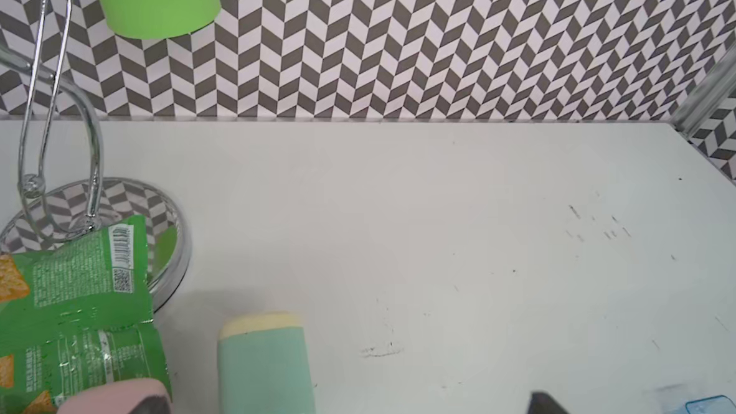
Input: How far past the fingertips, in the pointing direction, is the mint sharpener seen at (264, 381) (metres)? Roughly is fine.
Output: 0.10 metres
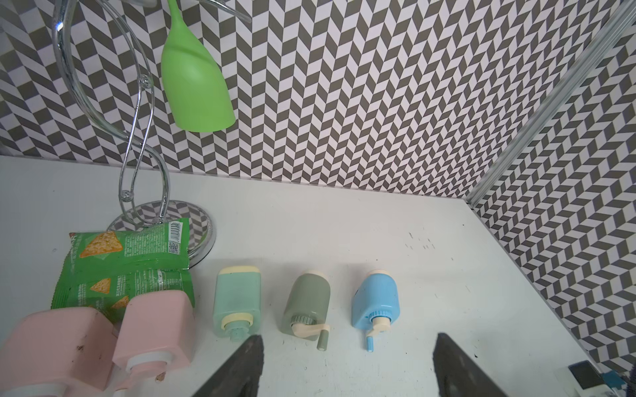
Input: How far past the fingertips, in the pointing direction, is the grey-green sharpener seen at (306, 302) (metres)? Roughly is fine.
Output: 0.15 metres
